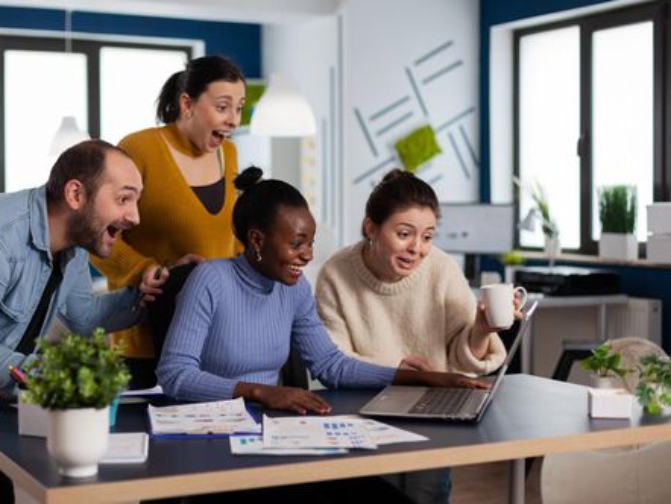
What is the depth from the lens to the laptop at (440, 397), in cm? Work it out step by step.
Edge pixels: (359, 412), (538, 307)
Real size across the line of sight ≈ 42.6 cm
Size in pixels = √((538 − 359)² + (412 − 307)²) = 208 px
Focal length ≈ 1170 px
Depth = focal length × real size ÷ size in pixels = 1170 × 42.6 ÷ 208 = 239.6 cm
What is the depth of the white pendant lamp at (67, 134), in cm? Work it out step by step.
Edge pixels: (49, 155), (87, 132)
Real size across the line of sight ≈ 25.1 cm
Size in pixels = √((87 − 49)² + (155 − 132)²) = 44 px
Depth = focal length × real size ÷ size in pixels = 1170 × 25.1 ÷ 44 = 667.4 cm
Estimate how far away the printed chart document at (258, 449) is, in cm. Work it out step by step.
Edge pixels: (230, 449), (346, 449)
Real size across the line of sight ≈ 19.9 cm
Size in pixels = 346 − 230 = 116 px
Depth = focal length × real size ÷ size in pixels = 1170 × 19.9 ÷ 116 = 200.7 cm
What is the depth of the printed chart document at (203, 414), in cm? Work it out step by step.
Edge pixels: (150, 429), (260, 424)
Real size across the line of sight ≈ 21.0 cm
Size in pixels = √((260 − 150)² + (429 − 424)²) = 110 px
Depth = focal length × real size ÷ size in pixels = 1170 × 21.0 ÷ 110 = 223.4 cm
